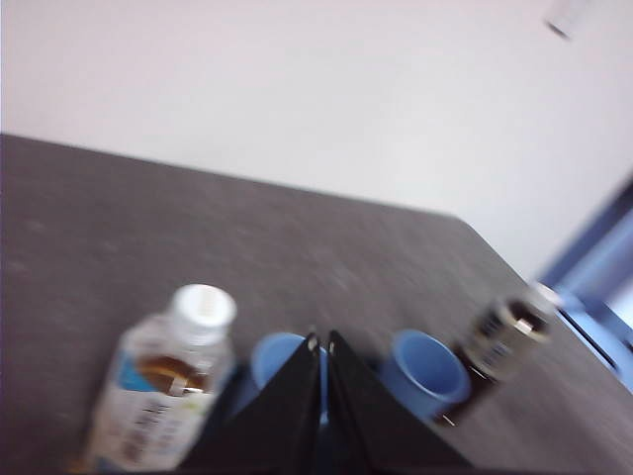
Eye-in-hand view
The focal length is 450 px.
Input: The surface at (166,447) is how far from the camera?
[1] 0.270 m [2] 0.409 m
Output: 1
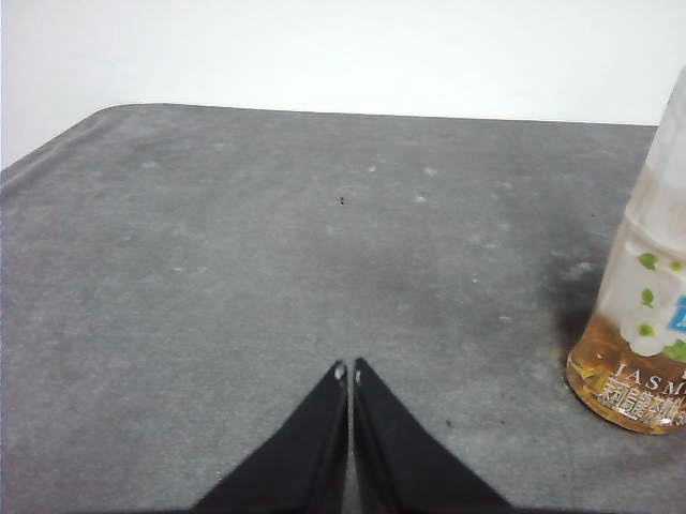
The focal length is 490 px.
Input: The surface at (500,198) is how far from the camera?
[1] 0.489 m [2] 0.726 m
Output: 1
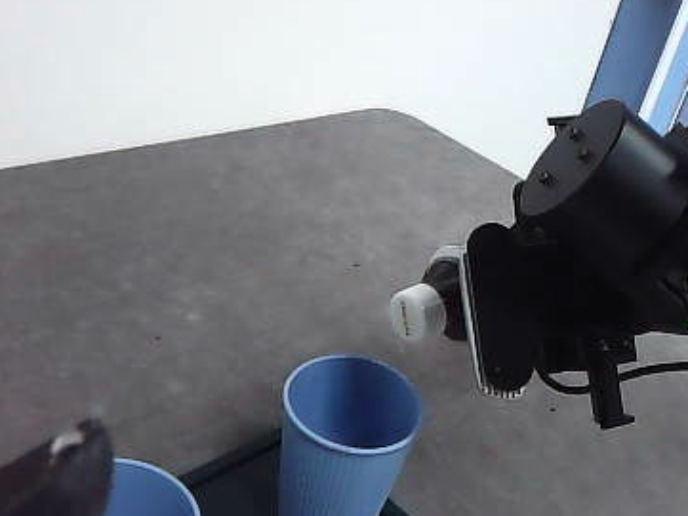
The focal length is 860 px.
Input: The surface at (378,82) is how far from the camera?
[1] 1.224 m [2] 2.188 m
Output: 1
